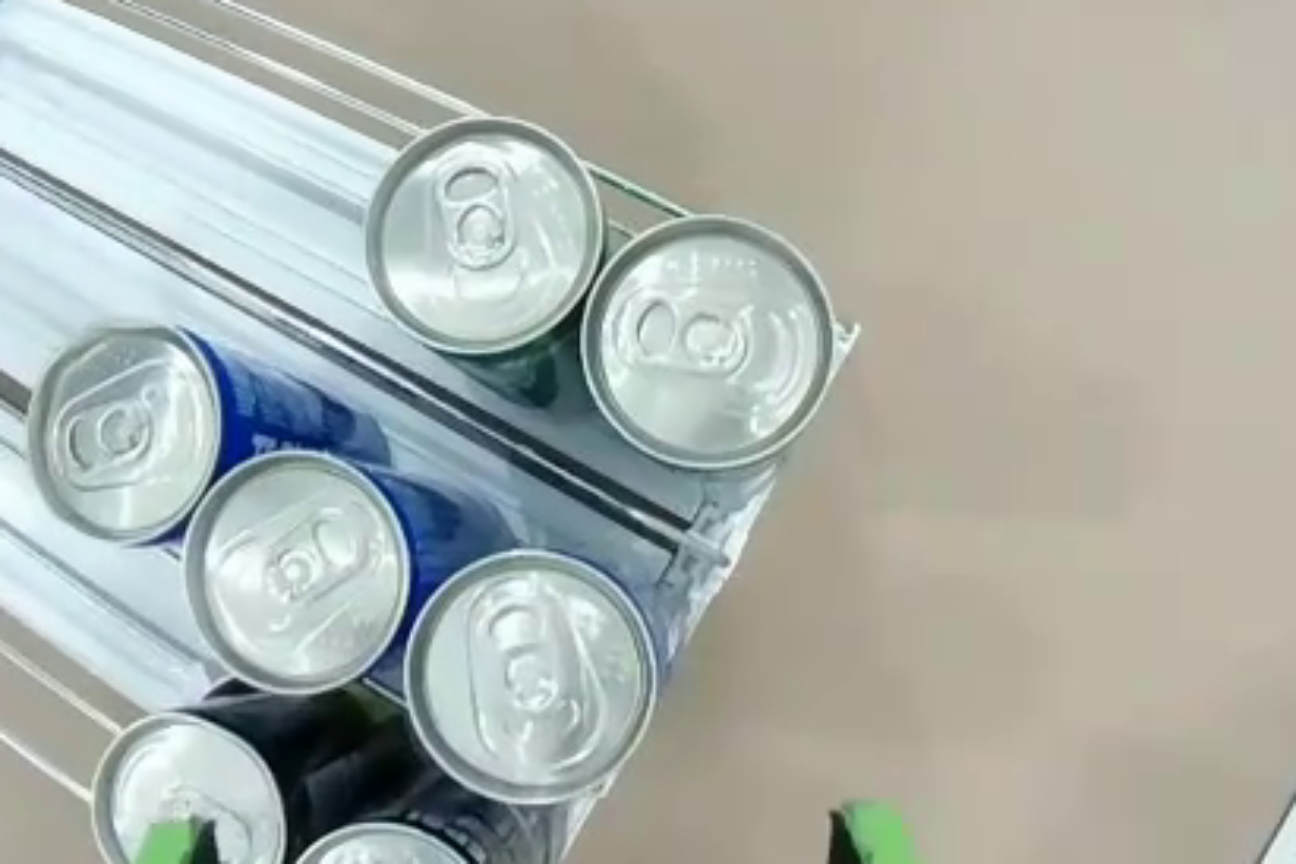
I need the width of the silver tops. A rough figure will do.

About 5 centimeters.

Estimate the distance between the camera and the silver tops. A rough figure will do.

About 23 centimeters from the camera.

